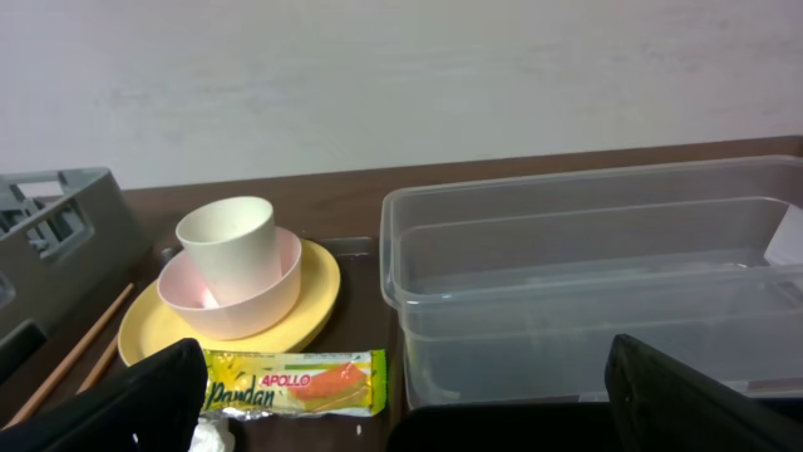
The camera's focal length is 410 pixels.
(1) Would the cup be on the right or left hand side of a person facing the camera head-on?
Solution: Right.
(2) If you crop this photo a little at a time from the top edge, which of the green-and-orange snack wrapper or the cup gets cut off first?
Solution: The cup.
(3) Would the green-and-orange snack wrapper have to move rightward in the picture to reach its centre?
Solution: Yes.
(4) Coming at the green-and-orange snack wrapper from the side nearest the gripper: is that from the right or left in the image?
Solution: Right.
